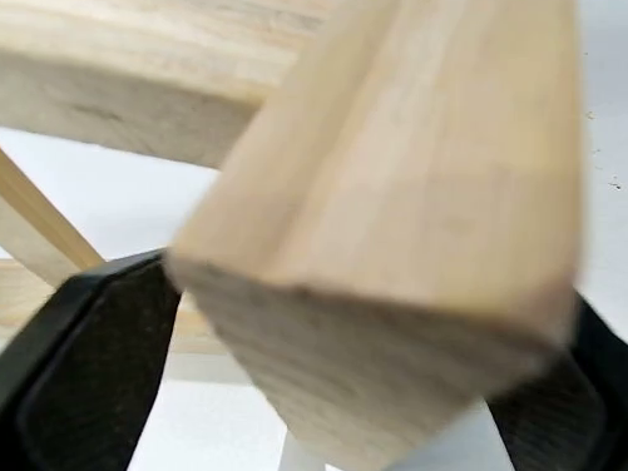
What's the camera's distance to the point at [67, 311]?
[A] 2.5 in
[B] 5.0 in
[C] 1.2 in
A

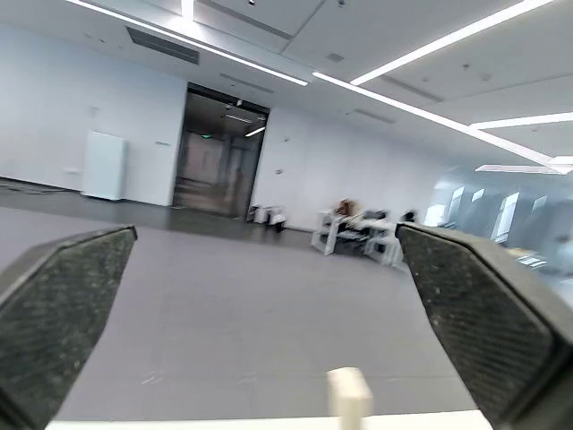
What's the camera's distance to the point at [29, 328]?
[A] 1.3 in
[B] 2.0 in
B

